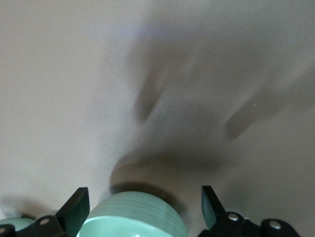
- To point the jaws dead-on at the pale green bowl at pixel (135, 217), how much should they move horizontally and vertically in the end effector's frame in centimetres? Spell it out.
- Left one centimetre, down three centimetres.
